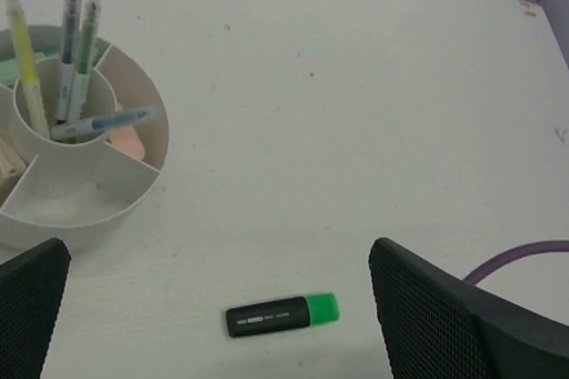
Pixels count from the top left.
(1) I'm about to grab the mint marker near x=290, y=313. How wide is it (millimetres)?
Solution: 27 millimeters
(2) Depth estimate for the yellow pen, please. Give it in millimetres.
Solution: 273 millimeters
